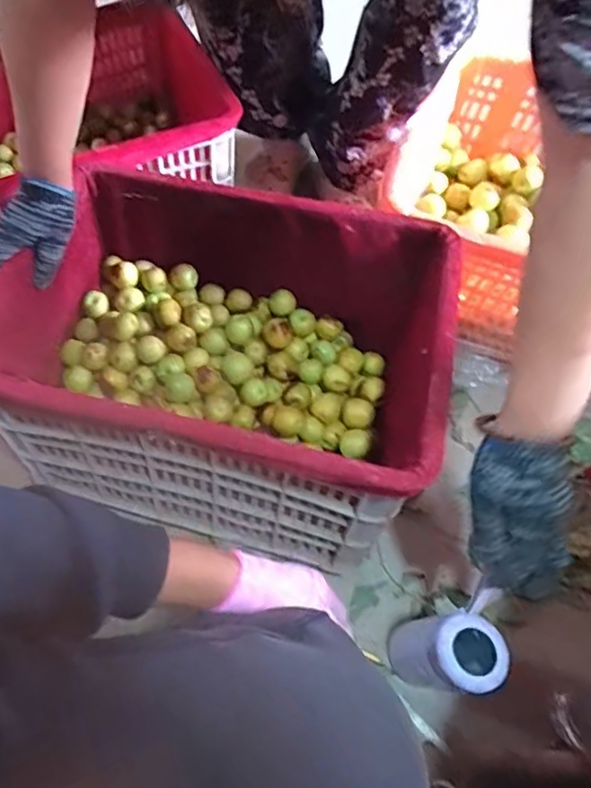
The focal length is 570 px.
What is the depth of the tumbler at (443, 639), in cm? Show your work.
Endpoints: (386, 649), (509, 649)
True size ≈ 13.0 cm
Size in the image = 509 - 386 = 123 px
Distance from the camera = focal length · true size / size in the image = 570 · 13.0 / 123 = 60.2 cm
